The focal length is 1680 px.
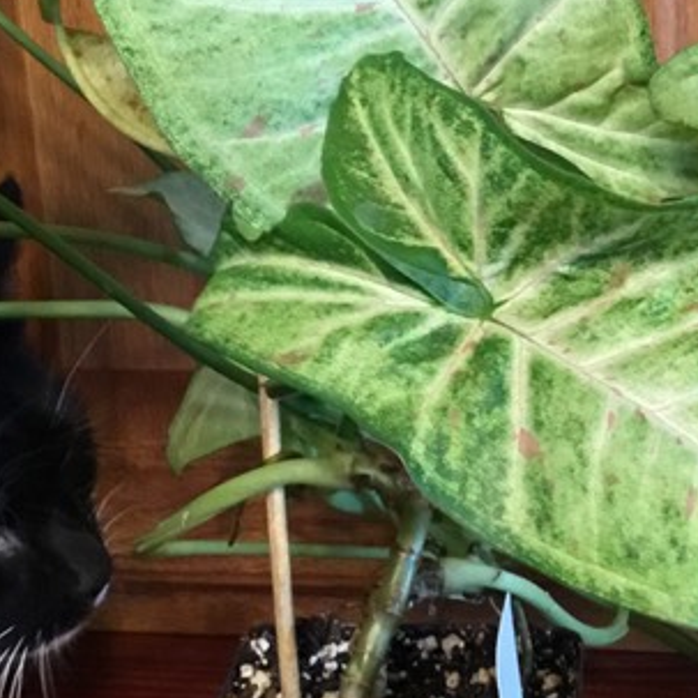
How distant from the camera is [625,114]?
490 mm

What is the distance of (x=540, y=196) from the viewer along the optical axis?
17.2 inches

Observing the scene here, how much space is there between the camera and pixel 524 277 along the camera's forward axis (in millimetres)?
452

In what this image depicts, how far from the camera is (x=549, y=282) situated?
1.47ft

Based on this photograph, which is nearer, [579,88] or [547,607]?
[579,88]

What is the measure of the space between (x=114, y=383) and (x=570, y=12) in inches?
20.1

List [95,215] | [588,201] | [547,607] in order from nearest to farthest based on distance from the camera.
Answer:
[588,201]
[547,607]
[95,215]

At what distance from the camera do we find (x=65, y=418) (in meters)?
0.88

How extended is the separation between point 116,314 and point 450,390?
1.01 feet

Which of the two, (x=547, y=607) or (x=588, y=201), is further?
(x=547, y=607)

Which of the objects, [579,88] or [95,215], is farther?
[95,215]

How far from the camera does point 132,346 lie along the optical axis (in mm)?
921

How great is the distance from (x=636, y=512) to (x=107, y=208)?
21.1 inches

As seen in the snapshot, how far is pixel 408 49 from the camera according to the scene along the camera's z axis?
479 millimetres

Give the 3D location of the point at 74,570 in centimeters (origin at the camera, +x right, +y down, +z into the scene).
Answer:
(-13, 11, 83)

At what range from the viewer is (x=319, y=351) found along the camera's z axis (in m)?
0.43

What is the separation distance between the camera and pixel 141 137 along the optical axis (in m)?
0.60

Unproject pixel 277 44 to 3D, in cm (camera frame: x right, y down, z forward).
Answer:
(-2, -8, 47)

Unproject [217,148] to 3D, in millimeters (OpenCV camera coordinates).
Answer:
(-36, -56, 469)

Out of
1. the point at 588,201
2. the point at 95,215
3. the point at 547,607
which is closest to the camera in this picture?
the point at 588,201

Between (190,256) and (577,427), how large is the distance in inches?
11.4

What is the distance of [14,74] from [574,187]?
1.73ft

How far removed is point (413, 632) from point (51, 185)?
1.09ft
